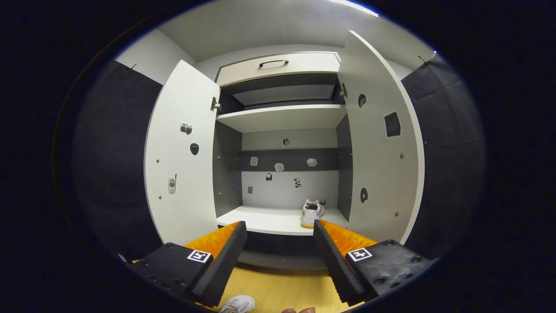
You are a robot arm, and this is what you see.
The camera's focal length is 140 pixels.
(1) Estimate how far from the lens pixel (344, 225) is. I need it in millimeters.
Solution: 381
(2) Checking: how far is pixel (319, 256) from my camera right now in millimeters?
Solution: 423
(3) How far would I have to move to get from pixel (344, 225) to pixel (173, 92) in a straight line in millimeters?
Solution: 689
(4) How far into the scene is pixel (173, 92), counting from the camera in millimeters?
Solution: 250
